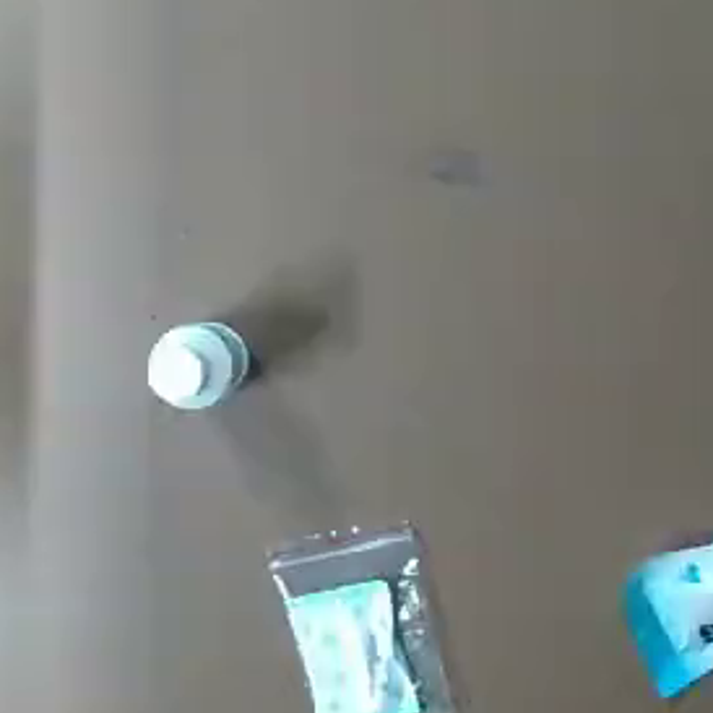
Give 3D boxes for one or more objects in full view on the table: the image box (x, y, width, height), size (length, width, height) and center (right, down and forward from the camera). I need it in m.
- white bottle: [148, 323, 104, 88], [0.044, 0.041, 0.090], [-0.085, 0.003, 0.566] m

